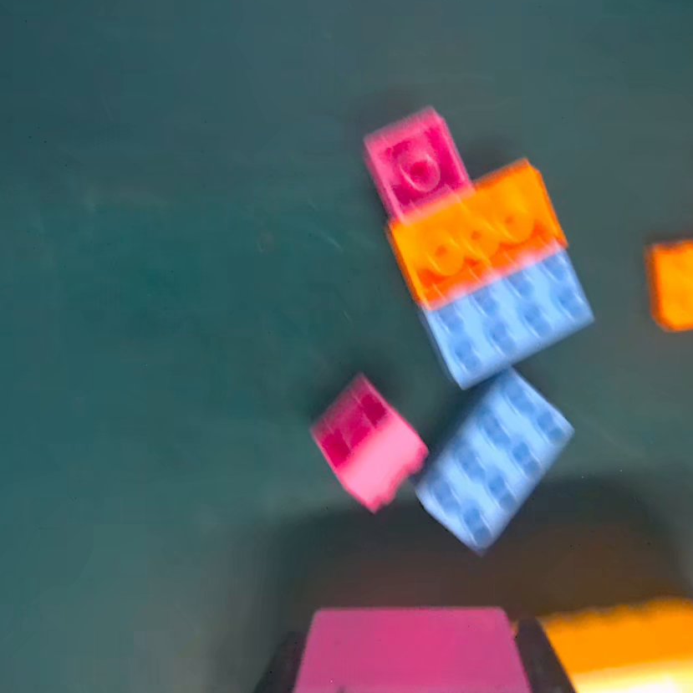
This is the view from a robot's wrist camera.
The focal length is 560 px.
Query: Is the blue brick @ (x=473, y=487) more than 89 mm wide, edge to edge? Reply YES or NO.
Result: NO.
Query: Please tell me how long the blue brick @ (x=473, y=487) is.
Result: Around 64 mm, longest side.
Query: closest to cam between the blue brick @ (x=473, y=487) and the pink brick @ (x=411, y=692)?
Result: Should be the pink brick.
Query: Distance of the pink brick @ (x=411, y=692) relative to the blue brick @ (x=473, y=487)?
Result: 164 mm or so.
